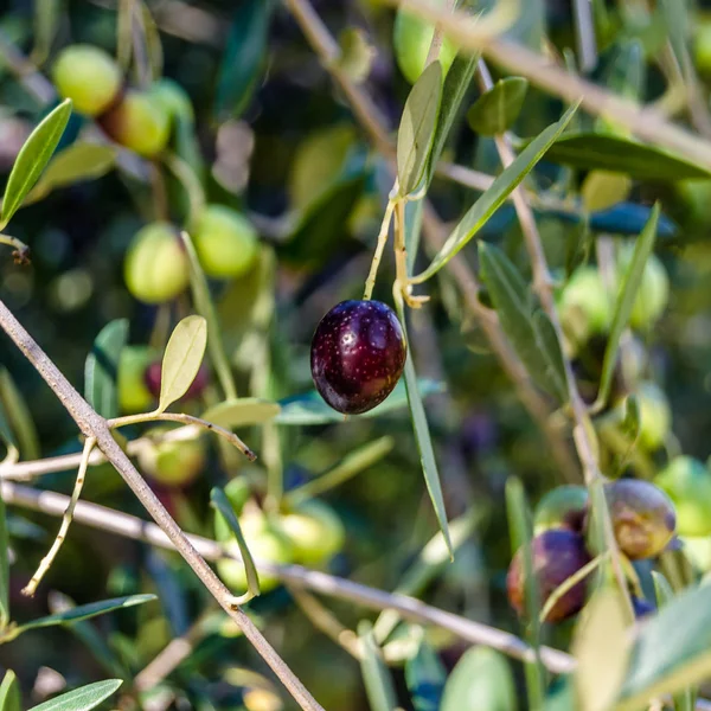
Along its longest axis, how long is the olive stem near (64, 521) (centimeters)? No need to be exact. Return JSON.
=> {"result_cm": 3}
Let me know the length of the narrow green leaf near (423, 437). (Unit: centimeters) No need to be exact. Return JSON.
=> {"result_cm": 4}
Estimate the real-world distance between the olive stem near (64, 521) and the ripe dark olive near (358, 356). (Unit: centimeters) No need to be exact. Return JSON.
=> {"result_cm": 6}
